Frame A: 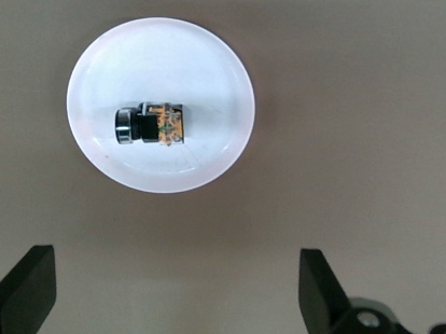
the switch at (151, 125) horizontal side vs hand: Left.
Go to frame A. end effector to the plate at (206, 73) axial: 10 inches.
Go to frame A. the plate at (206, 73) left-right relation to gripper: Right.
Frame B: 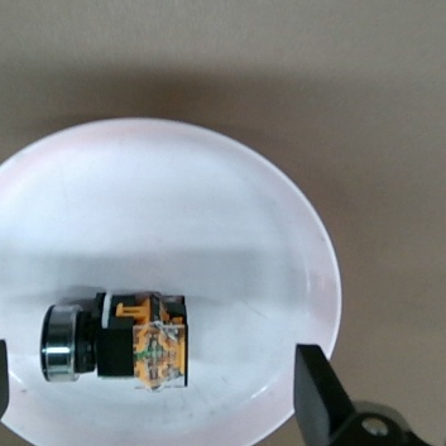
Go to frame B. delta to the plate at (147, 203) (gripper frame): Left 0 inches, up 2 inches, forward 3 inches.
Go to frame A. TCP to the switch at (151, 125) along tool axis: 10 inches.
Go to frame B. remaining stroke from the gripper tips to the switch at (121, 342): 2 inches.
